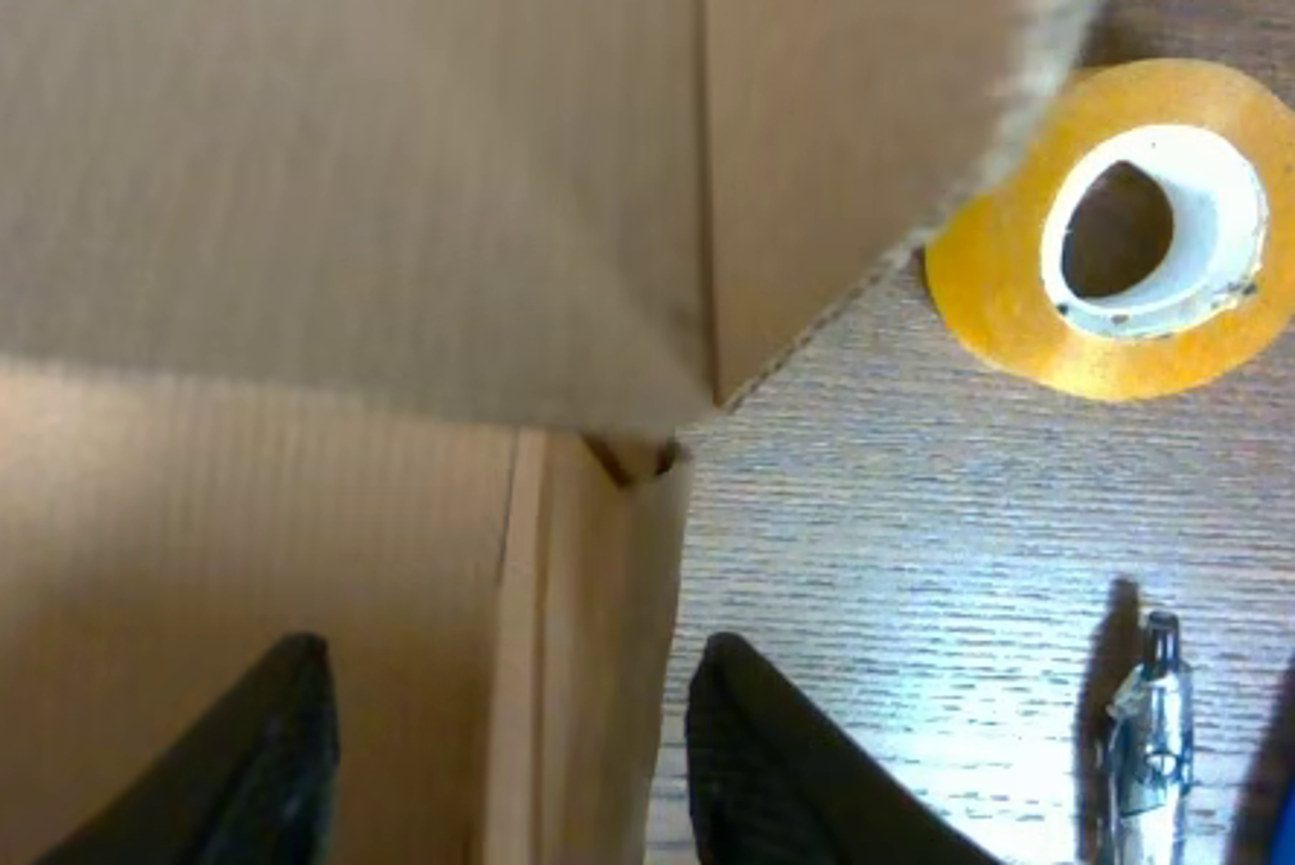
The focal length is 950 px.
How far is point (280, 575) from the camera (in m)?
0.168
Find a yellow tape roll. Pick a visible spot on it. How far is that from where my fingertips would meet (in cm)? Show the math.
Where the fingertips would meet: at (521, 678), depth ≈ 9.5 cm
Yellow tape roll: at (1171, 117), depth ≈ 14.4 cm
Ahead = object depth - fingertip depth = 14.4 - 9.5 = 4.9 cm
Right of the fingertips ≈ 10.0 cm
Down from the fingertips ≈ -6.8 cm
Straight-line distance = √(ahead² + right² + down²) = √(4.9² + 10.0² + (-6.8)²) = 13.0 cm
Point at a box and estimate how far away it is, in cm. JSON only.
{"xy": [187, 417], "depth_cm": 16.4}
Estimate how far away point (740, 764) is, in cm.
7.5
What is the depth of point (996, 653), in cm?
17.9
